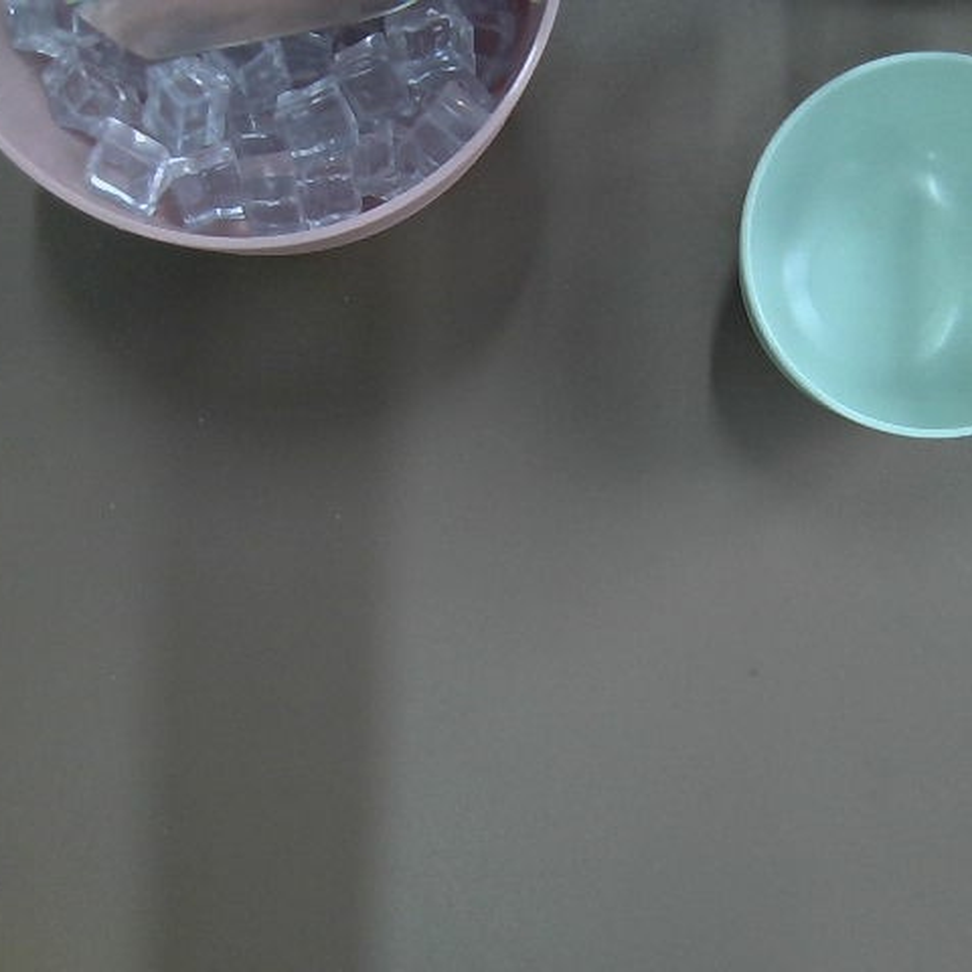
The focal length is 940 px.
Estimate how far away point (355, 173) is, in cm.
32.1
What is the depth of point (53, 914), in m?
0.37
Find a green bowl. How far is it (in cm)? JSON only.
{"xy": [932, 221], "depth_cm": 37.3}
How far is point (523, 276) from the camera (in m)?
0.38
